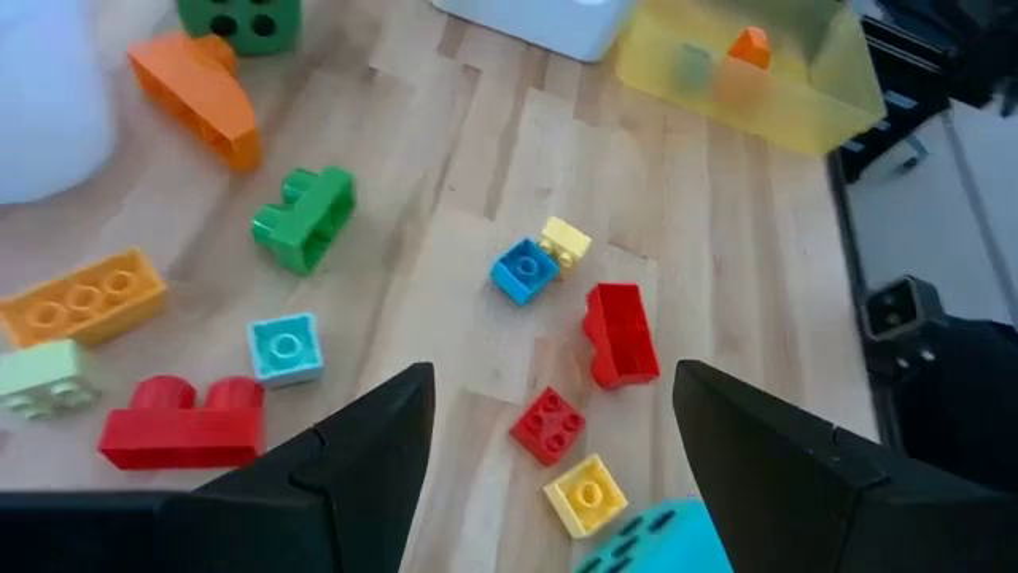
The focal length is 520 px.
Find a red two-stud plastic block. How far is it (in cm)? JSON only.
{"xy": [164, 435], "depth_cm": 22.9}
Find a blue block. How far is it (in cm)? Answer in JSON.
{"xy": [525, 269], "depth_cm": 34.7}
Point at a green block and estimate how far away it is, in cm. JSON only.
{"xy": [295, 228], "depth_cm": 29.5}
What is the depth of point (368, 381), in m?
0.30
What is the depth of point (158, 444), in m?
0.23
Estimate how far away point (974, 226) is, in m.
2.10
